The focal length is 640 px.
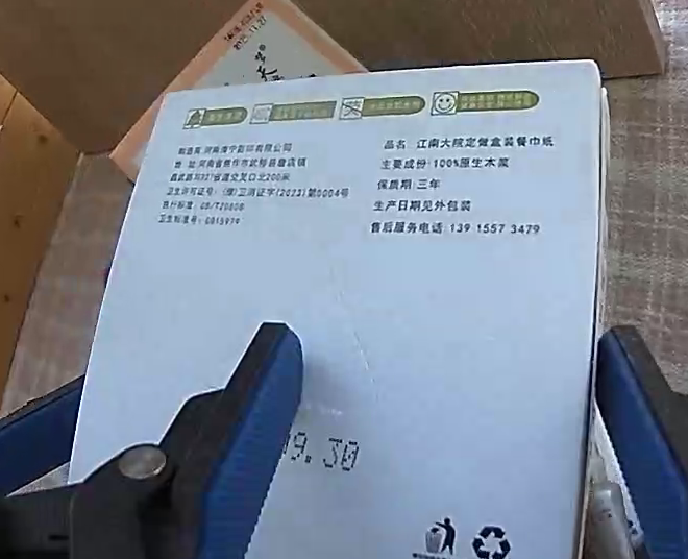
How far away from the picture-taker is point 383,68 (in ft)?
1.027

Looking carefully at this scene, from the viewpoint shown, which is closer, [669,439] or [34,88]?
[669,439]

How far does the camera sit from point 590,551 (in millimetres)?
176

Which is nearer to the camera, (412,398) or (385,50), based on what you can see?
(412,398)

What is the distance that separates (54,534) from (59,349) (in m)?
0.485

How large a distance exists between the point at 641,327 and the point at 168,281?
0.170 m

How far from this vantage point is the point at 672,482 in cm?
7.5

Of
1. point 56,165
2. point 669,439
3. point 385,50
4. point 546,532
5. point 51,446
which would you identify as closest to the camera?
point 669,439

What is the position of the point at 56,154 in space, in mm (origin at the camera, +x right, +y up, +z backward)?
(-298, 114, -603)

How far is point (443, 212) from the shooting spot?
127 millimetres

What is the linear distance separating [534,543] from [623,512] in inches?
4.02

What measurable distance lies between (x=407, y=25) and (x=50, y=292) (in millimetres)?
437

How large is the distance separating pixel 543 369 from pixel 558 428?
0.011 m

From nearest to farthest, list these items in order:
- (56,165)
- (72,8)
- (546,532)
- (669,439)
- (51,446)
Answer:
(669,439)
(546,532)
(51,446)
(72,8)
(56,165)

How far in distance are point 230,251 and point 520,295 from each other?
0.218 feet

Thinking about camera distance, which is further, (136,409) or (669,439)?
(136,409)

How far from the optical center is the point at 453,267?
0.403 feet

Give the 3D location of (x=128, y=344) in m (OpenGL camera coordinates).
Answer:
(-0.053, -0.017, -0.152)

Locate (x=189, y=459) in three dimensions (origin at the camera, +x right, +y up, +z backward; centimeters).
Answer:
(-2.3, -2.6, -8.8)

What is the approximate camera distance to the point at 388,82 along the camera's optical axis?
141 millimetres

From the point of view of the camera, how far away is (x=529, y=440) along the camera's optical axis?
109mm

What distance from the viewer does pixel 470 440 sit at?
113 millimetres

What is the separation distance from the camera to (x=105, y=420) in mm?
148
